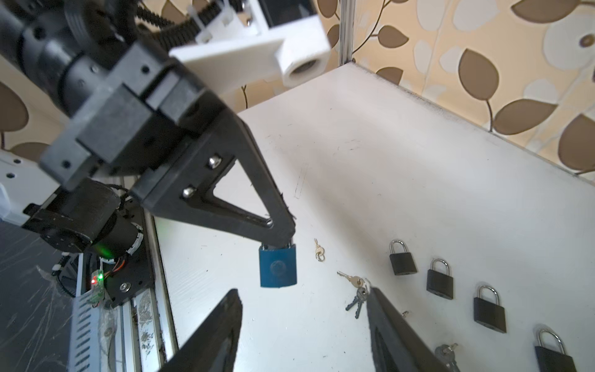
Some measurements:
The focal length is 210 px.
Prompt: Sideways, where's the key @ (318,253) compared to the fingertips? (in inches)
Response: Right 1.0 in.

Prompt: What's the z-distance of the blue padlock @ (278,267) from the camera? (in inches)
Response: 5.3 in.

Prompt: How far to go forward till I'm level with the key @ (318,253)? (in inches)
Response: 7.8 in.

